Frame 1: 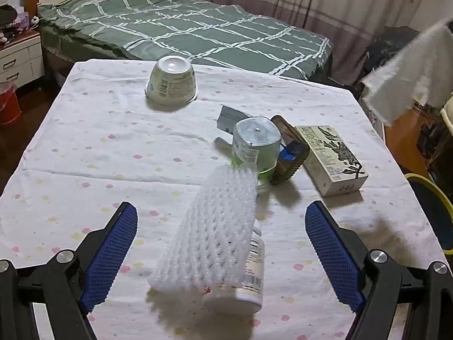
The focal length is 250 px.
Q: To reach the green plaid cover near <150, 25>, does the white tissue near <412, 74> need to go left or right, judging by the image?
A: left
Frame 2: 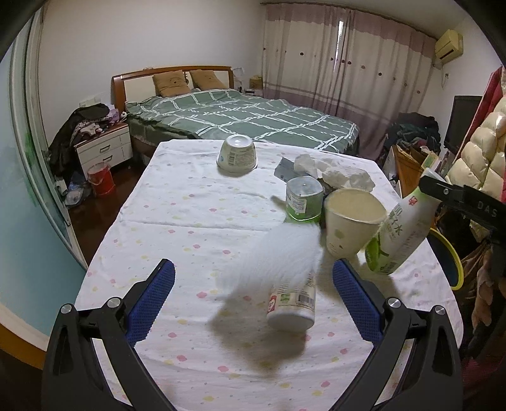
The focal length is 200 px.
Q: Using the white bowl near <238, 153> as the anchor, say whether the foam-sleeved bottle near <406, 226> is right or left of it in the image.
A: right
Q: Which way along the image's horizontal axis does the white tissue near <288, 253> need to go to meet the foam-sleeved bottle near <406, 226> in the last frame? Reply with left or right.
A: right
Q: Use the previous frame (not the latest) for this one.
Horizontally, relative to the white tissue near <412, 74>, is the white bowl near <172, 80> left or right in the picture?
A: left
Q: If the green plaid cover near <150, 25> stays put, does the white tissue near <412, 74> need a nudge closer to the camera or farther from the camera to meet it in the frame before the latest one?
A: farther
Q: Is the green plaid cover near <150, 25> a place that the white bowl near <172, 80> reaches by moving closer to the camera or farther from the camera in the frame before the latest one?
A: farther
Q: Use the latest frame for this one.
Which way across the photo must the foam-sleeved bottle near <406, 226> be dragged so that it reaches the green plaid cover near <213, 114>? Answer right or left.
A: left
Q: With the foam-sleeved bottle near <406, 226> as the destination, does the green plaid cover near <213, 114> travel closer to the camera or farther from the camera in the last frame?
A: closer
